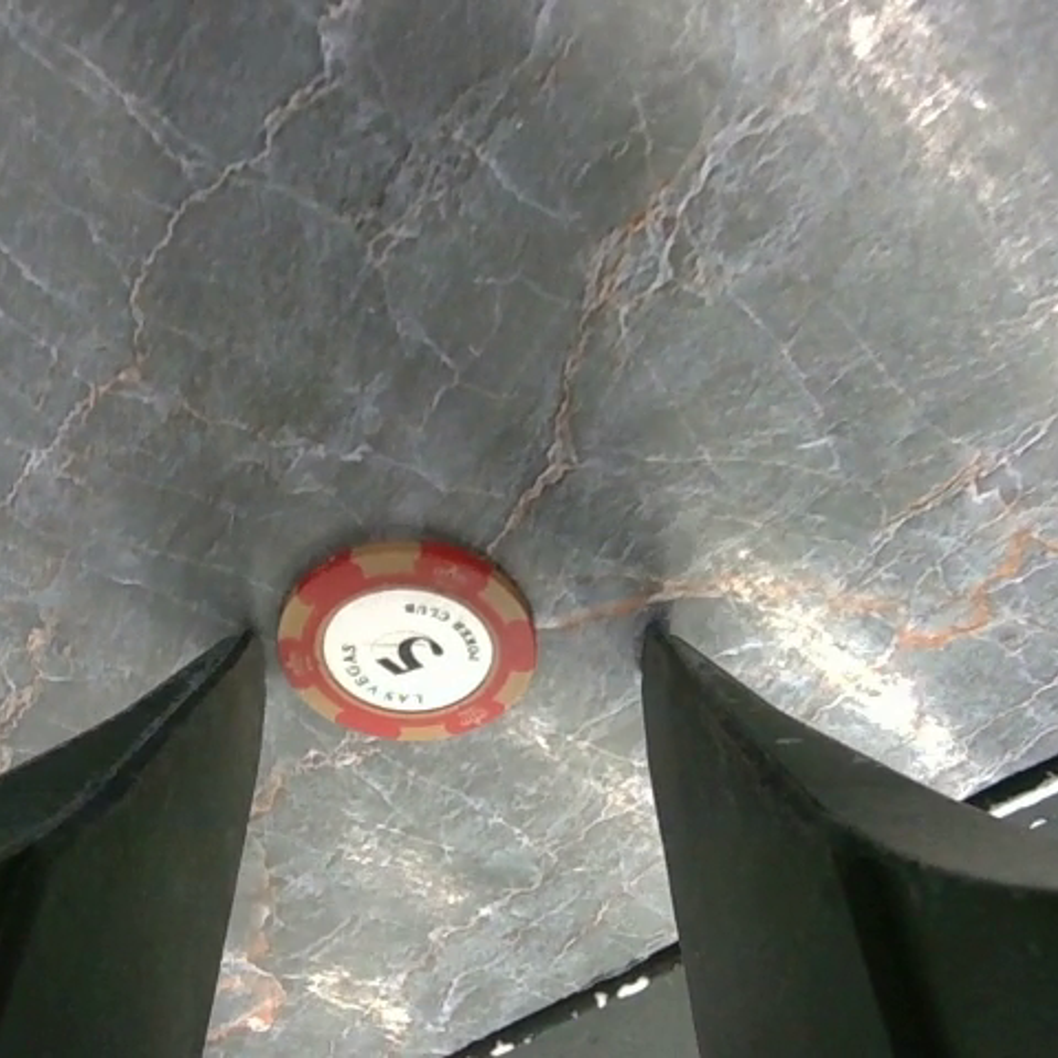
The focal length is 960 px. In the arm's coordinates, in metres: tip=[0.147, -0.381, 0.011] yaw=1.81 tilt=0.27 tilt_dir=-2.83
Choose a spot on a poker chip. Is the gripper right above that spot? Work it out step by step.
Poker chip: at (406, 627)
Going straight down, the gripper lands at: (452, 651)
Offset right in the image ≈ -0.008 m
Offset up in the image ≈ 0.007 m
Image right, in the arm's axes = (cos(yaw), sin(yaw)) = (cos(1.81), sin(1.81)) = (-0.237, 0.972)
Image up, in the arm's axes = (-sin(yaw), cos(yaw)) = (-0.972, -0.237)
Move = offset right × image right + offset up × image up = -0.008 × (-0.237, 0.972) + 0.007 × (-0.972, -0.237) = (-0.005, -0.009) m
New position = tip + move = (0.147, -0.381) + (-0.005, -0.009) = (0.142, -0.390) m
Length of the move = √((-0.005)² + (-0.009)²) = 0.010 m
Lined up (within 0.02 m)? 0.010 < 0.02, so yes
